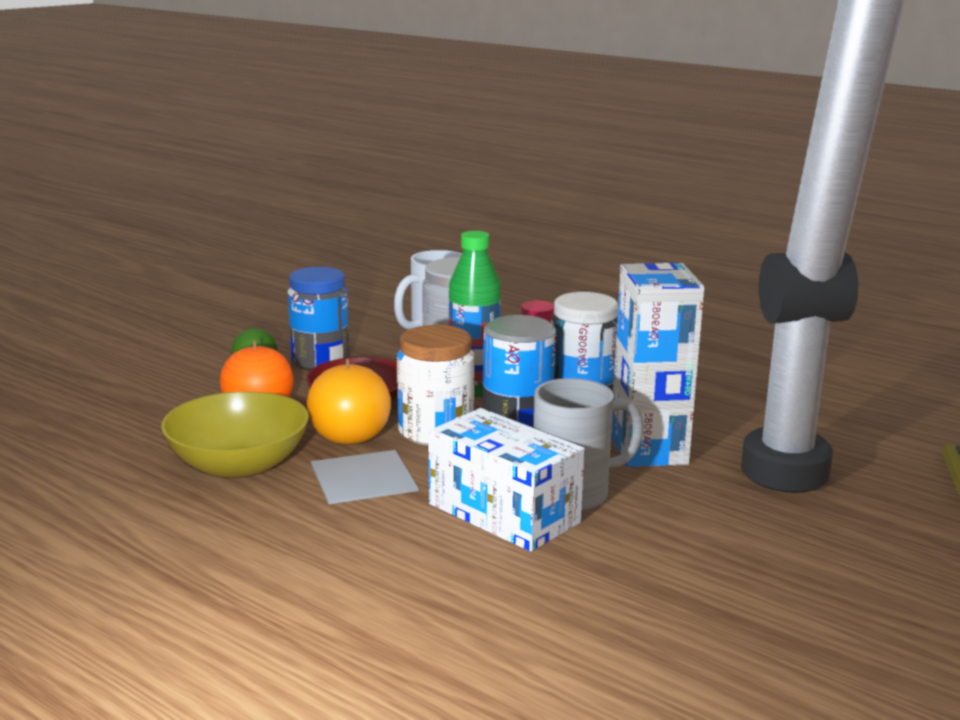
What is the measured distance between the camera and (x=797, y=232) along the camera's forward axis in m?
1.024

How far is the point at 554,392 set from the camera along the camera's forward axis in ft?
3.585

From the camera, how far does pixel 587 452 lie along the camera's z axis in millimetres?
1046

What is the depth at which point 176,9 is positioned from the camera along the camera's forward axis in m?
5.483

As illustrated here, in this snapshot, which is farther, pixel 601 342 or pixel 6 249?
pixel 6 249

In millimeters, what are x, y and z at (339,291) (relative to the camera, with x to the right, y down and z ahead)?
(-163, -79, 1349)

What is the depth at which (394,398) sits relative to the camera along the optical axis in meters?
1.267

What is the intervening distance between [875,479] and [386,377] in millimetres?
534

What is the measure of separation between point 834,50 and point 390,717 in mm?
617

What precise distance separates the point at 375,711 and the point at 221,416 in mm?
467

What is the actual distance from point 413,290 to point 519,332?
29.9cm

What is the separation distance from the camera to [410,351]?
1156 mm

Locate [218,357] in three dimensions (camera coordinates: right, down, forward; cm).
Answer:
(-31.5, -0.3, 140.6)

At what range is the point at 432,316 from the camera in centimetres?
134.1

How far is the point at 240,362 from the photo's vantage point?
1.218 metres

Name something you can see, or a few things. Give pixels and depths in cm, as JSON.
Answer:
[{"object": "bowl", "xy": [235, 430], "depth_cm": 118.4}, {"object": "can", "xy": [516, 365], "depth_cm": 117.7}]

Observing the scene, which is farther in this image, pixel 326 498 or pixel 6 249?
pixel 6 249

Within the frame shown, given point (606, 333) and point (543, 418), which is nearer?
point (543, 418)
